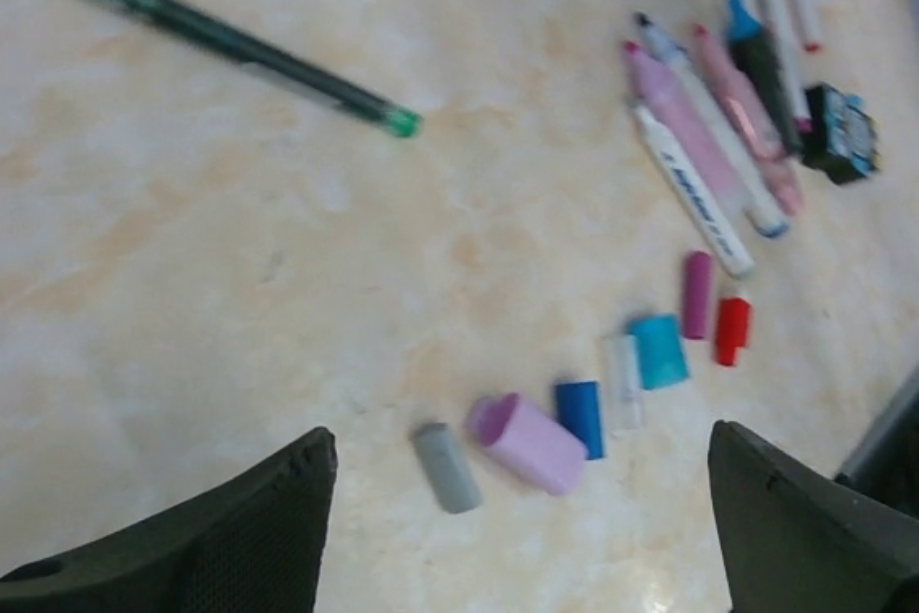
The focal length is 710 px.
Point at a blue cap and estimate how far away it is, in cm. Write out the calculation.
Location: (656, 329)
Edges: (651, 318), (666, 386)
Apparent size = √((666 - 651)² + (386 - 318)²) = 70 px
Actual size ≈ 3.1 cm
Distance = focal length · actual size / apparent size = 710 · 3.1 / 70 = 31.4 cm
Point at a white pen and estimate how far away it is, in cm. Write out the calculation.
Location: (719, 231)
Edges: (636, 103), (746, 276)
Apparent size = √((746 - 636)² + (276 - 103)²) = 205 px
Actual size ≈ 10.4 cm
Distance = focal length · actual size / apparent size = 710 · 10.4 / 205 = 36.0 cm
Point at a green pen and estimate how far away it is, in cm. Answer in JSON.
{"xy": [143, 4], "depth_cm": 19.4}
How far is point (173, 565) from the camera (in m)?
0.078
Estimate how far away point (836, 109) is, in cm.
42.9
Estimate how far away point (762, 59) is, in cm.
38.7
